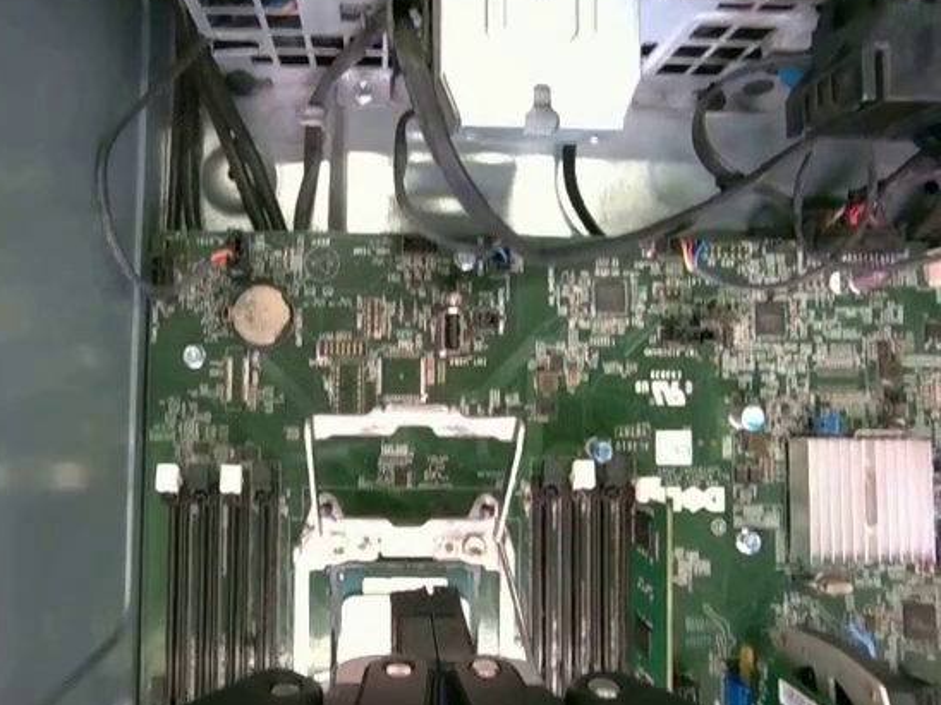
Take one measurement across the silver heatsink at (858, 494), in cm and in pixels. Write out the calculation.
Actual size ≈ 4.4 cm
Endpoints: (857, 436), (861, 564)
Size in the image = √((861 - 857)² + (564 - 436)²) = 128 px
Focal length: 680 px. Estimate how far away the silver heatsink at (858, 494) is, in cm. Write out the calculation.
Distance from the camera = focal length · actual size / size in the image = 680 · 4.4 / 128 = 23.4 cm
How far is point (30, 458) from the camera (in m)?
0.162
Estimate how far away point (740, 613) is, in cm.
23.6
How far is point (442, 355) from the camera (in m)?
0.239
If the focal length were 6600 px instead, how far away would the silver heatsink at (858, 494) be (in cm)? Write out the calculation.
Distance from the camera = focal length · actual size / size in the image = 6600 · 4.4 / 128 = 226.9 cm
